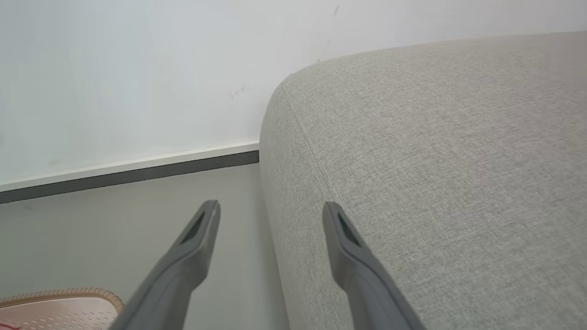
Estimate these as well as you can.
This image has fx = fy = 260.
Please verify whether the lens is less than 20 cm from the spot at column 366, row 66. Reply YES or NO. NO.
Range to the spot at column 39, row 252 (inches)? 20.1 in.
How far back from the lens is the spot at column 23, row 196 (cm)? 63.1 cm.
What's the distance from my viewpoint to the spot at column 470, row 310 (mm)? 119 mm.
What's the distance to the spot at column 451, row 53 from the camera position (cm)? 31.8 cm.
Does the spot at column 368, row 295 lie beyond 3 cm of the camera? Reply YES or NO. YES.
